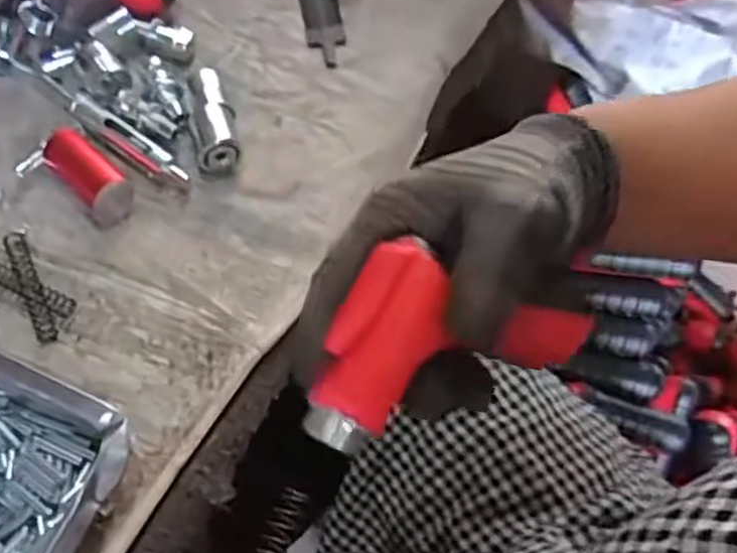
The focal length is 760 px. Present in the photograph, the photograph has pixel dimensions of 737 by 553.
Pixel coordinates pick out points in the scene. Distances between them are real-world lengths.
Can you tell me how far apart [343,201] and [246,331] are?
0.369ft

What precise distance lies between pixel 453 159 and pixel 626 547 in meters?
0.161

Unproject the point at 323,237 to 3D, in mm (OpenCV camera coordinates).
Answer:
(-29, -23, 467)

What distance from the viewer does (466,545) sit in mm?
523

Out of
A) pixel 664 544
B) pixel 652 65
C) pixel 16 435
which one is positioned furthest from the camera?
pixel 652 65

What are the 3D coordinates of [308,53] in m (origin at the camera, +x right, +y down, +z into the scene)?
(-0.046, -0.158, 0.560)

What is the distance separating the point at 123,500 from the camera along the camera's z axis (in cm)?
36.3

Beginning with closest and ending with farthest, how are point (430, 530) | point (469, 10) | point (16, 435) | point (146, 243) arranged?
1. point (16, 435)
2. point (146, 243)
3. point (430, 530)
4. point (469, 10)

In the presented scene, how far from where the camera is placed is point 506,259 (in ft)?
0.928

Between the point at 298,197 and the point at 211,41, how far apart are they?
6.32 inches

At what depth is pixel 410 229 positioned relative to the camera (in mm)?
305

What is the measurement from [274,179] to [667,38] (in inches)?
17.80

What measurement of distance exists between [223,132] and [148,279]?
0.104 meters

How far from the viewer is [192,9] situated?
572mm

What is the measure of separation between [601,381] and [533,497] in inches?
6.91

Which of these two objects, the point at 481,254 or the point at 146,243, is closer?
the point at 481,254

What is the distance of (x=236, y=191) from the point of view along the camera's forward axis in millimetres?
482

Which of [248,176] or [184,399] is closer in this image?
[184,399]

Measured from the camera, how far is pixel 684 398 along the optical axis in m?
0.731

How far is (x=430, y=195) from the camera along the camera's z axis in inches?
12.06

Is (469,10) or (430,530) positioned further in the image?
(469,10)

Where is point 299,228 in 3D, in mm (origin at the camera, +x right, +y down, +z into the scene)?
(-44, -29, 471)

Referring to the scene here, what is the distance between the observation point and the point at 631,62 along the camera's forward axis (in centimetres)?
77.7
